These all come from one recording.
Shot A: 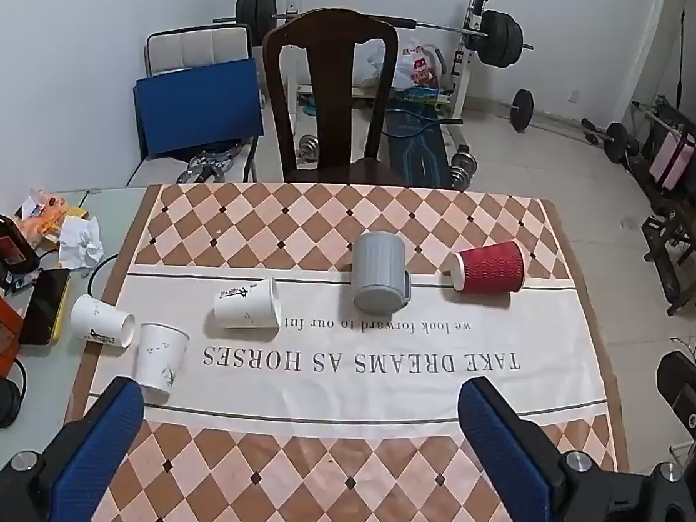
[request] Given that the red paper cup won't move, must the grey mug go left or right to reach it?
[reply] right
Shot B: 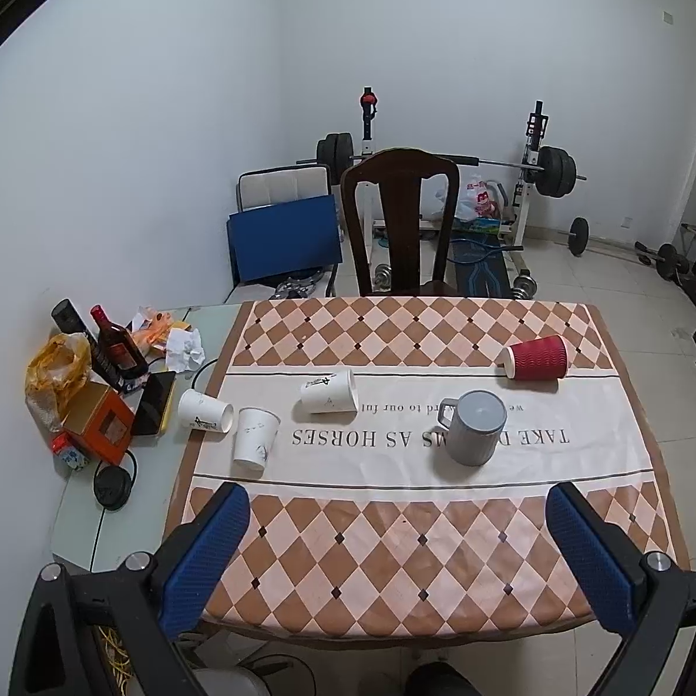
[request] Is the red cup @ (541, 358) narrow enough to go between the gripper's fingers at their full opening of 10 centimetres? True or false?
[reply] true
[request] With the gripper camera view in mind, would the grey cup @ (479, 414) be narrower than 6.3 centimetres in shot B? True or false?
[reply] false
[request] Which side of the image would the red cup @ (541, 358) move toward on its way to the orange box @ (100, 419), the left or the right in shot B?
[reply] left
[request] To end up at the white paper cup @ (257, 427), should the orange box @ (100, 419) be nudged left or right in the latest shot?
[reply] right
